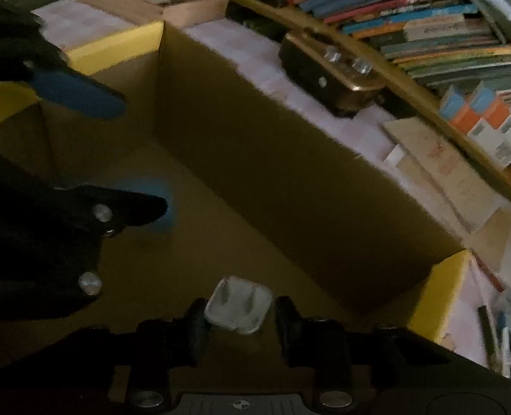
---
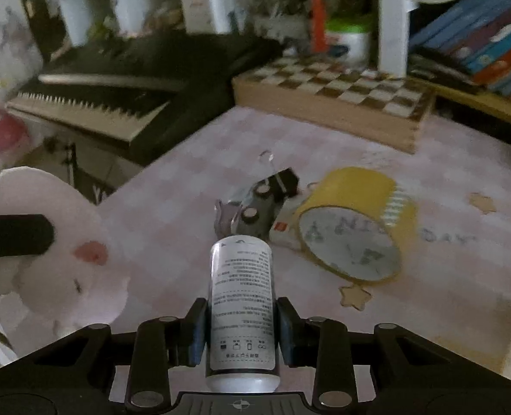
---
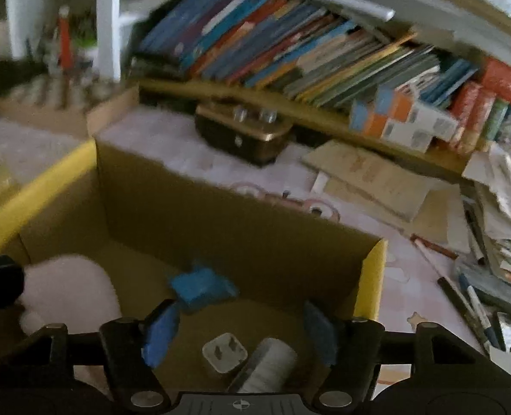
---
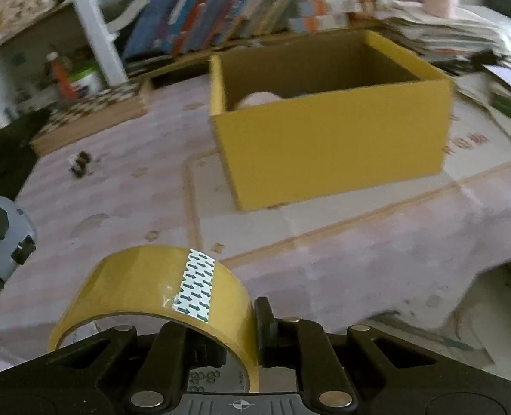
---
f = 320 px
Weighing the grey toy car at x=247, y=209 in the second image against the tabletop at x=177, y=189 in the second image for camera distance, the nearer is the grey toy car.
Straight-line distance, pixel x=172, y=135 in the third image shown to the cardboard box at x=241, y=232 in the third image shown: 0.31 metres.
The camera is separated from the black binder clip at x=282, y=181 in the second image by 0.31 metres.
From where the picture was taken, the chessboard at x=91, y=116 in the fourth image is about 0.59 metres away.
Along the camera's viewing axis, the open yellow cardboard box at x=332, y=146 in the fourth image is 0.30 metres out.
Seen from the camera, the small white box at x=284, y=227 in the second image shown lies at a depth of 0.29 metres.
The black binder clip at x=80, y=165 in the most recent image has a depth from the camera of 0.48 metres.
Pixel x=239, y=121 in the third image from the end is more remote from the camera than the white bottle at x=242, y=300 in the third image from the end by 0.34 metres.
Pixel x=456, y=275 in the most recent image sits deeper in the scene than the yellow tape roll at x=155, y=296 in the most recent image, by 0.29 metres.
